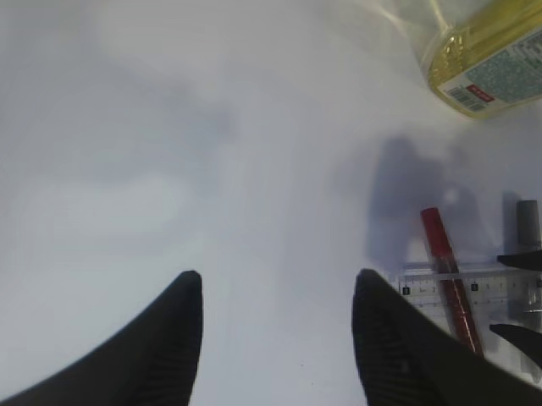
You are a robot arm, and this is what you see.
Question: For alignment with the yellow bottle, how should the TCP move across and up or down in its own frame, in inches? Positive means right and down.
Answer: [4.9, -2.0]

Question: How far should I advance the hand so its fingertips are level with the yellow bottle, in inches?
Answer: 6.2

